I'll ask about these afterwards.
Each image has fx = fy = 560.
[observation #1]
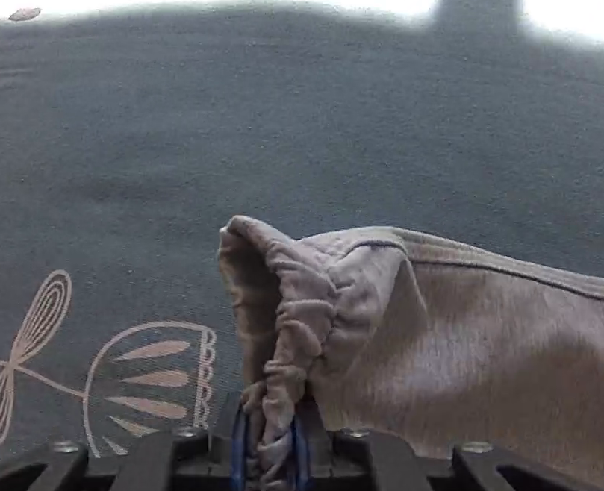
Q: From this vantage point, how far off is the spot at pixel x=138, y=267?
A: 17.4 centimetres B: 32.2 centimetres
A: B
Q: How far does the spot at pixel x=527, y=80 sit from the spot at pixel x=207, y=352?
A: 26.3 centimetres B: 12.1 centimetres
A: A
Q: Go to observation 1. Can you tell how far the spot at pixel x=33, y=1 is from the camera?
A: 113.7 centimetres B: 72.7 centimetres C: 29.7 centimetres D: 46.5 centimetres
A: D
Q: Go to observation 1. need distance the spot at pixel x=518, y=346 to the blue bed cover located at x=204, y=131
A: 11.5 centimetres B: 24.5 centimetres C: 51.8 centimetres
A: B
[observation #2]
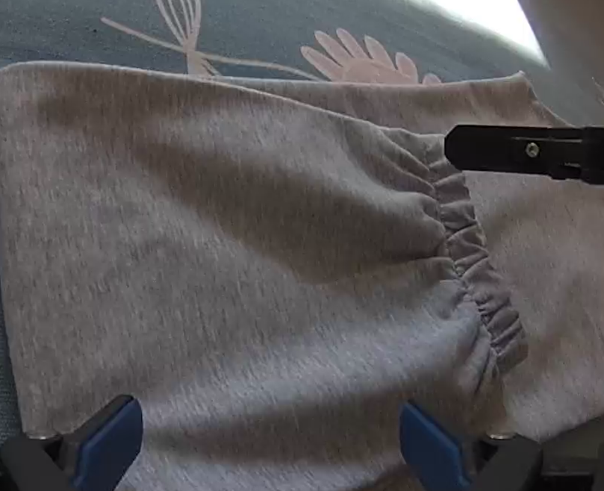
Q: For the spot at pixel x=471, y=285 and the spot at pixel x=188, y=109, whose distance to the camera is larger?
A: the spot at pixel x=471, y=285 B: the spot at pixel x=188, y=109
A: A
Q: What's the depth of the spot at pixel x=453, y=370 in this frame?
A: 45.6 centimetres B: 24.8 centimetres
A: B
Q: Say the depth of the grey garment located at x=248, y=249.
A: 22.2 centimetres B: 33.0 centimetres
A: A
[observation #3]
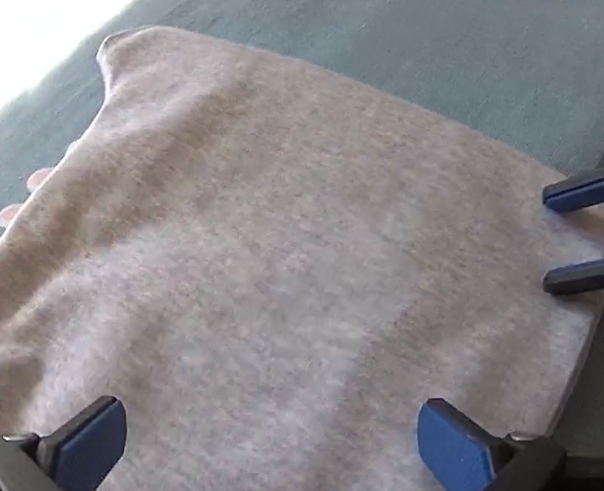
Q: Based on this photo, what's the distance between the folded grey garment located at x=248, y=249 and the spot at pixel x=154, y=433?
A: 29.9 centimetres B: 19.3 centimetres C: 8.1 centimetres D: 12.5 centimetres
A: C
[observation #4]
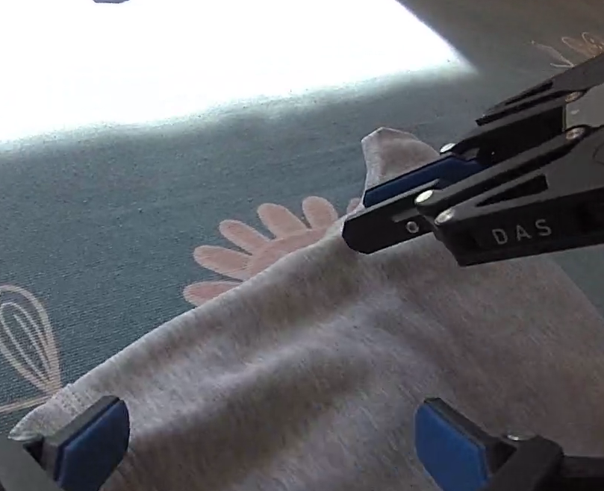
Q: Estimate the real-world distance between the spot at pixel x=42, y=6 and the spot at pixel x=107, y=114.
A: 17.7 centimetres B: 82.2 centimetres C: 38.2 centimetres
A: A
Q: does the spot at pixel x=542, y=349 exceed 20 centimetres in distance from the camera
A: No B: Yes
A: B
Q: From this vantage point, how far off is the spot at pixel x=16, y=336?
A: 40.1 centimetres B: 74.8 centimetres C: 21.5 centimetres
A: C
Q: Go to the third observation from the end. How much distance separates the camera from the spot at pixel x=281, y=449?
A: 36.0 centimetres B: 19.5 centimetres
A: B
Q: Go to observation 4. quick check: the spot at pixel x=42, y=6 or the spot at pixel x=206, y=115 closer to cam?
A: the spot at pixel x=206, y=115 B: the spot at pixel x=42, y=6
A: A
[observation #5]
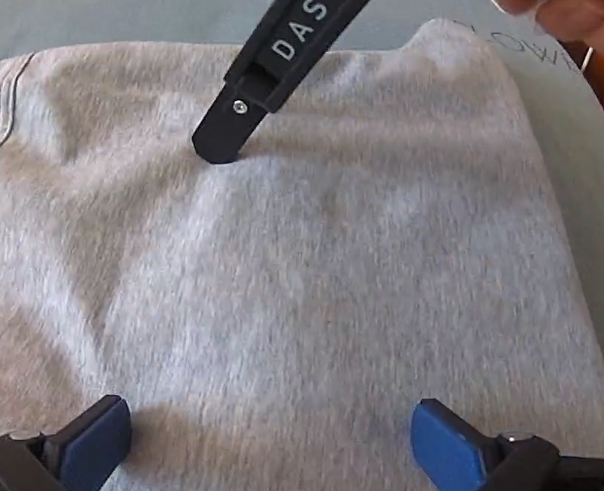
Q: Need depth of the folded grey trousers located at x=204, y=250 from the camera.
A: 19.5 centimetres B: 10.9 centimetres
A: A
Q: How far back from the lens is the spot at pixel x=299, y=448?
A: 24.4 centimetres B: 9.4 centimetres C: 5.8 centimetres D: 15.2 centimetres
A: D
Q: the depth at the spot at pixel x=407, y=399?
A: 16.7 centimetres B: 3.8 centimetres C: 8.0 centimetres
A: A
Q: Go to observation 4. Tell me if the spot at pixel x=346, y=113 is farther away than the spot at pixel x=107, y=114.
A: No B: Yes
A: B
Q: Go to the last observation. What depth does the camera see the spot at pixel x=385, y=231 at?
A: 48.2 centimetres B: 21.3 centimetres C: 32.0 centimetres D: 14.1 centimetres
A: B
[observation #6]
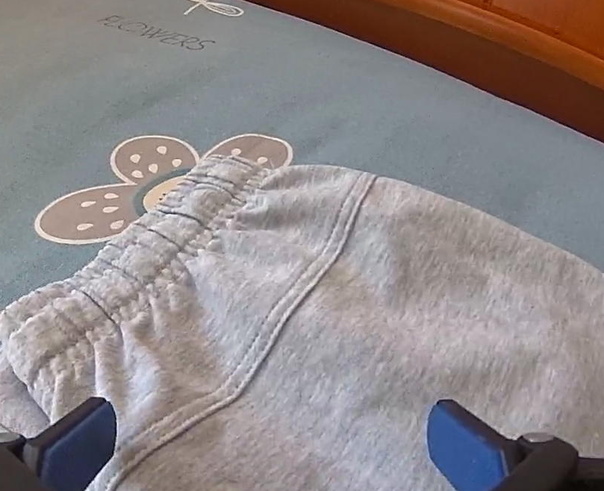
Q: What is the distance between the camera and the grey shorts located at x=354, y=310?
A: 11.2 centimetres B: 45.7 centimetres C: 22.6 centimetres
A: C
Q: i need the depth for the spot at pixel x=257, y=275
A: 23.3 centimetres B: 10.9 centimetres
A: A
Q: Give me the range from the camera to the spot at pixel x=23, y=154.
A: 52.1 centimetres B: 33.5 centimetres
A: B
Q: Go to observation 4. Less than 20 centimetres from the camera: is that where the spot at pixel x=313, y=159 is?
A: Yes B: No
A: B
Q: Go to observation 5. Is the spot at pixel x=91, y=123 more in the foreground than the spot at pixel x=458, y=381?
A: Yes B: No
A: B
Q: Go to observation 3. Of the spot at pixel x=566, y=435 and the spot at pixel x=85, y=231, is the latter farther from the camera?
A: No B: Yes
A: B
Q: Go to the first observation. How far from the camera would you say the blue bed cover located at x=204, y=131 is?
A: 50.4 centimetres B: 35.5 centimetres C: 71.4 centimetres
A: B
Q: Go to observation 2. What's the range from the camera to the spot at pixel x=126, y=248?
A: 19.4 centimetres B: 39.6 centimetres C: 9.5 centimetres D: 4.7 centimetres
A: A
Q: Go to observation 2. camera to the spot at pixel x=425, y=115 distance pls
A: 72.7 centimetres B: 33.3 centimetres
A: B
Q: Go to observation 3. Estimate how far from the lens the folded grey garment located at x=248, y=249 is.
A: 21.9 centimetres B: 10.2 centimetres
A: A
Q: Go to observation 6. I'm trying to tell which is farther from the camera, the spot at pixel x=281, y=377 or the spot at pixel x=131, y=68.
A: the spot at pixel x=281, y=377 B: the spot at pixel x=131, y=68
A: B
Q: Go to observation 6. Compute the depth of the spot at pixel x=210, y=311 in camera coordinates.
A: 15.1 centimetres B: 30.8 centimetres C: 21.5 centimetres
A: C
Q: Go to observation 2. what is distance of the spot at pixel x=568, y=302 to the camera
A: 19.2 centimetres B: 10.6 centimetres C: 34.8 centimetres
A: C
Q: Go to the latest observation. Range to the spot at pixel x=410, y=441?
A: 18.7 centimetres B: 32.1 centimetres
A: A
